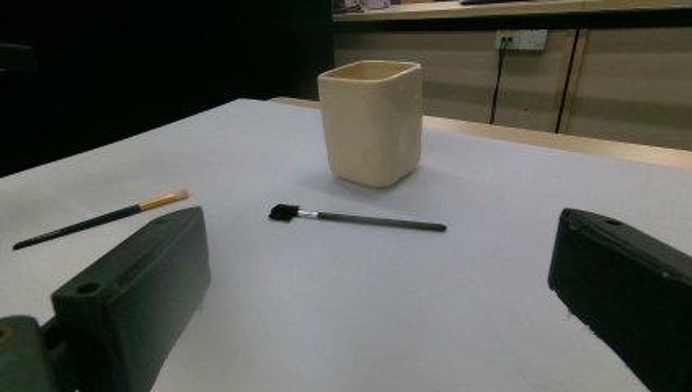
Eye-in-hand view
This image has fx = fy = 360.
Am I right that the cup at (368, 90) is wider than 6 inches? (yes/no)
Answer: No
